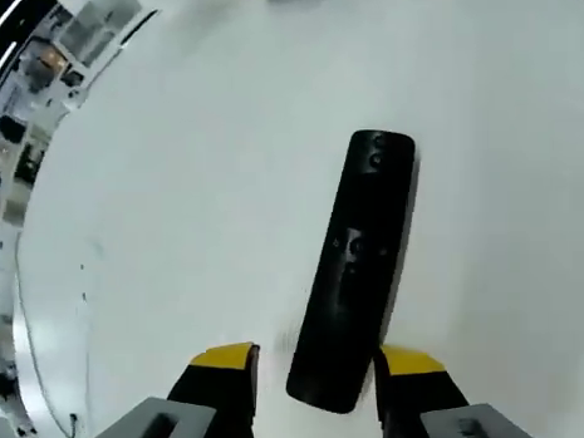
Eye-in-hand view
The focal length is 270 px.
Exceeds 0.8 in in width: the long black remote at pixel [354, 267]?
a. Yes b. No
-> a.
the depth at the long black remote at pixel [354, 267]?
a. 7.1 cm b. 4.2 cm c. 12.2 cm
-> c.
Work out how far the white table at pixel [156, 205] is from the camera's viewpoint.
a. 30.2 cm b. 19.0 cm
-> b.
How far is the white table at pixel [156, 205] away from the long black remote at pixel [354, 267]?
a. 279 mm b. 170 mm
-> b.
